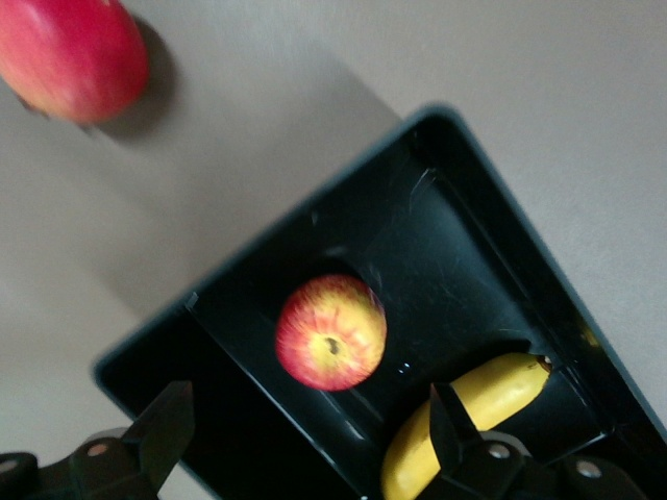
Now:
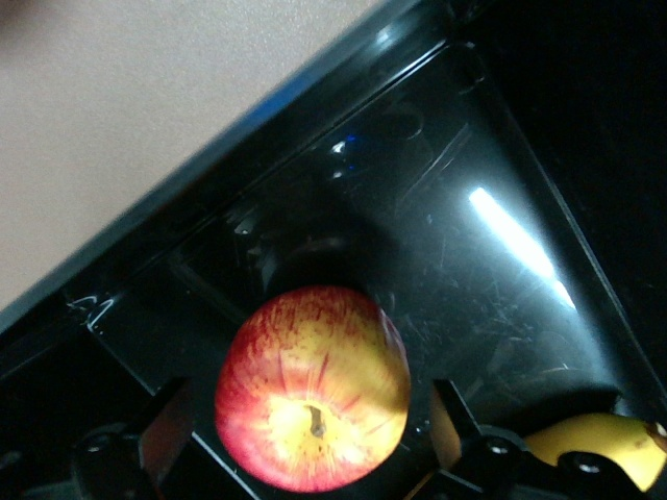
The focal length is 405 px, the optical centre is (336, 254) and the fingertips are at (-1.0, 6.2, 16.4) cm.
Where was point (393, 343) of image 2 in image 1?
[376, 305]
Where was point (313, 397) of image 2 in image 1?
[331, 331]
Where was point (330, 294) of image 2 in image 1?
[339, 278]
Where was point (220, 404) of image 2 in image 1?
[279, 337]
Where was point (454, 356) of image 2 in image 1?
[419, 319]
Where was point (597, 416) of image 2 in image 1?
[511, 354]
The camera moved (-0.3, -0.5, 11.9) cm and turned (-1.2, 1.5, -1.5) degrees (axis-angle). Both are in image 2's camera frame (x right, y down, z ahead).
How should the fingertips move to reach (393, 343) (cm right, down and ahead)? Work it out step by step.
In image 1: (376, 305)
Lens distortion: small
Without the rotation = (376, 305) rotated by (1.2, -1.5, 1.5) degrees = (364, 297)
Shift in y = 297 - 343 = -46 px
Pixels from centre = 297 - 254 = 43 px
Depth = (focal length * move down - pixels from centre * move ahead) / shift = (405 * (-0.5) - 43 * 11.9) / (-46) = (-202.5 - 511.7) / (-46) = -714.2 / (-46) = 15.5 cm
Right of the camera = (x - centre x) * depth / focal length = (393 - 336) * 15.5 / 405 = 2.2 cm
Down from the camera = (y - centre y) * depth / focal length = (343 - 254) * 15.5 / 405 = 3.4 cm
From the fingertips = (right, down, depth) - fingertips = (2.2, 3.4, 15.5) - (-1.0, 6.2, 16.4) = (3.2, -2.8, -0.9) cm
Would closing now pinch that exact spot? no
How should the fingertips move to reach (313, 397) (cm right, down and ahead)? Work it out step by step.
In image 1: (331, 331)
Lens distortion: small
Without the rotation = (331, 331) rotated by (1.2, -1.5, 1.5) degrees = (319, 322)
Shift in y = 322 - 397 = -75 px
Pixels from centre = 322 - 254 = 68 px
Depth = (focal length * move down - pixels from centre * move ahead) / shift = (405 * (-0.5) - 68 * 11.9) / (-75) = (-202.5 - 809.2) / (-75) = -1011.7 / (-75) = 13.5 cm
Right of the camera = (x - centre x) * depth / focal length = (313 - 336) * 13.5 / 405 = -0.8 cm
Down from the camera = (y - centre y) * depth / focal length = (397 - 254) * 13.5 / 405 = 4.8 cm
From the fingertips = (right, down, depth) - fingertips = (-0.8, 4.8, 13.5) - (-1.0, 6.2, 16.4) = (0.2, -1.4, -2.9) cm
Would closing now pinch that exact spot? maybe
